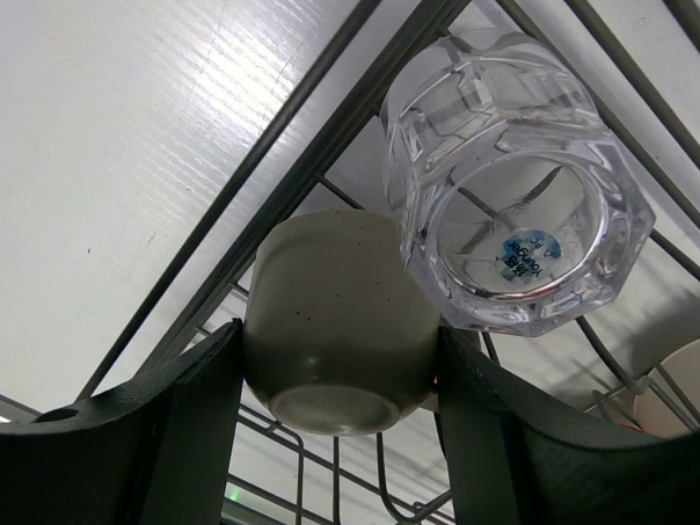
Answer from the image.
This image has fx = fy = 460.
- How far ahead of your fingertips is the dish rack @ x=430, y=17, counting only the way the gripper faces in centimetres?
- 8.2 centimetres
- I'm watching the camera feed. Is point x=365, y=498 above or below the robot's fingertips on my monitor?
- Below
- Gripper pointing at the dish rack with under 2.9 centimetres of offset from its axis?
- No
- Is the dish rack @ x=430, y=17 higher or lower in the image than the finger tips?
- Higher
